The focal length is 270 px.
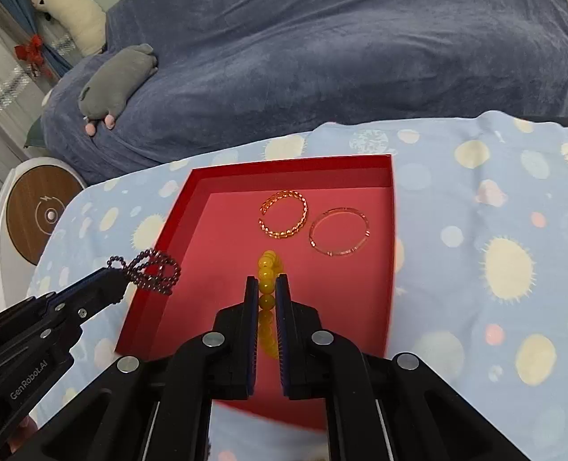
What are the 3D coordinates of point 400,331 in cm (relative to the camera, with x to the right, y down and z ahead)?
(9.8, 8.5, 20.5)

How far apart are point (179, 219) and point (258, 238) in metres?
0.100

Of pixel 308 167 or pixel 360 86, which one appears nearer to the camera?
pixel 308 167

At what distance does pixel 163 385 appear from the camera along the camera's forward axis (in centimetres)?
6.3

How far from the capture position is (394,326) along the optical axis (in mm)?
210

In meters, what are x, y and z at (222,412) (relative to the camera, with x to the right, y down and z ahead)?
(-0.053, 0.168, 0.209)

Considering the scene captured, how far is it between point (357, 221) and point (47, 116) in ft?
4.414

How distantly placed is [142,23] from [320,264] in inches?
58.59

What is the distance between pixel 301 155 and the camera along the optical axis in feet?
1.165

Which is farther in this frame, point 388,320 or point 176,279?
point 388,320

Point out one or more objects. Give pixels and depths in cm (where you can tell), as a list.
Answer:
- red tray (372, 172): 27.0 cm
- twisted gold bangle (284, 214)
- yellow bead bracelet (268, 270)
- thin rose-gold bangle (340, 231)
- dark garnet bead strand (151, 266)

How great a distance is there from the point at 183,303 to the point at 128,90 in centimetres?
103.5

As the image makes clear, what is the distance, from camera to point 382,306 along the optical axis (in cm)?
22.1

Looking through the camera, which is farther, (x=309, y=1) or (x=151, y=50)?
(x=151, y=50)

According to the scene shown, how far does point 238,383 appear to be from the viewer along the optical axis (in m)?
0.068

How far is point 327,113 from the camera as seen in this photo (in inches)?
28.71

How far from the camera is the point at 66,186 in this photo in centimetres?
93.8

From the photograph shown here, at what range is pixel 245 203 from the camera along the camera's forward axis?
13.24 inches
